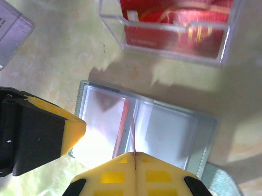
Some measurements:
Say the depth of the spot at (185,58). (Unit: centimetres) Just the number.
14.6
Say the depth of the spot at (135,176). (Unit: centimetres) Just the number.
6.4
Say the depth of the spot at (60,21). (Unit: centimetres) Just the number.
22.7
Say the depth of the spot at (176,119). (Unit: centimetres) Just the number.
14.5
Say the depth of the spot at (6,152). (Unit: centimetres) Just the number.
11.4
Say the depth of the spot at (240,129). (Unit: centimetres) Just the number.
12.7
In three-dimensional space, how far apart are the spot at (6,152) and the spot at (176,119) in centimetres? Just the number.
13.6
What's the straight distance from the spot at (207,149) over to the spot at (60,21) in centimetres? Just the number.
24.6
